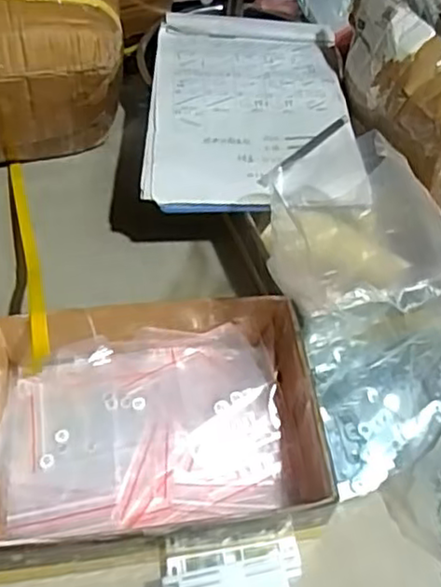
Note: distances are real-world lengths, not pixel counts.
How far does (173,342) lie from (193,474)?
0.381ft

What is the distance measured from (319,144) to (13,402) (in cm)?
37.1

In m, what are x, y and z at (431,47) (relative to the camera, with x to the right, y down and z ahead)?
(0.214, -0.249, 0.637)

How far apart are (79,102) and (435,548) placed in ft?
1.67

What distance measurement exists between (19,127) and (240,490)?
15.60 inches

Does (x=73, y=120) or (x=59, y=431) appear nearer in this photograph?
(x=59, y=431)

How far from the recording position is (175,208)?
24.24 inches

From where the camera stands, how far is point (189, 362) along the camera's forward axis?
58.3cm

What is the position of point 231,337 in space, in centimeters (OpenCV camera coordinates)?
(1.1, 3.7, 61.3)

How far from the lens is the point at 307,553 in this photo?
0.54 metres

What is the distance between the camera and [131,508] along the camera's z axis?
1.698 ft

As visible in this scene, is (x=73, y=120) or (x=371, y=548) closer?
(x=371, y=548)

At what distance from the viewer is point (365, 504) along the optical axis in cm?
54.8

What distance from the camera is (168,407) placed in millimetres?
555

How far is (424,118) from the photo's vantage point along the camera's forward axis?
2.056ft

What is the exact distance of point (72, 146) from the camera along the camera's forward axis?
2.399 feet

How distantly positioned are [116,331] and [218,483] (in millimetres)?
147

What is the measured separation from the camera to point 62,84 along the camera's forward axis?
24.52 inches

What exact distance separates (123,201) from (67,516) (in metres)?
0.31

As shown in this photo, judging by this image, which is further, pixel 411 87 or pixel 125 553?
pixel 411 87

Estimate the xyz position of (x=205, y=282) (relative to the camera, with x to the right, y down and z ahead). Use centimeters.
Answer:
(-1.4, -1.3, 68.2)
